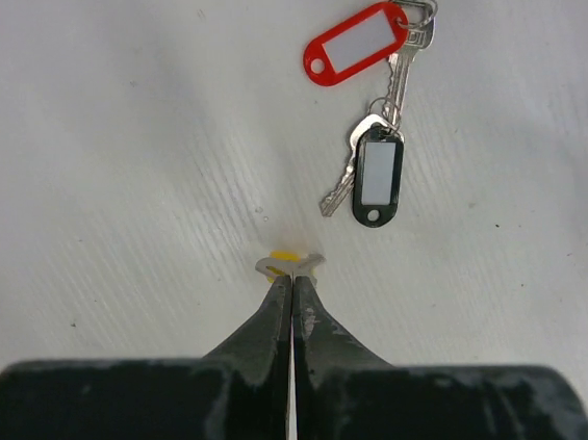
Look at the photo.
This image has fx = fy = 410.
Question: Can you estimate how long the red tag is? A rough figure will do.
Answer: approx. 48mm

Question: Set the gripper width for the red tag: how wide is it? A rough figure will do.
Answer: approx. 21mm

Question: Depth estimate for the red tag, please. A rough figure will do.
Answer: approx. 176mm

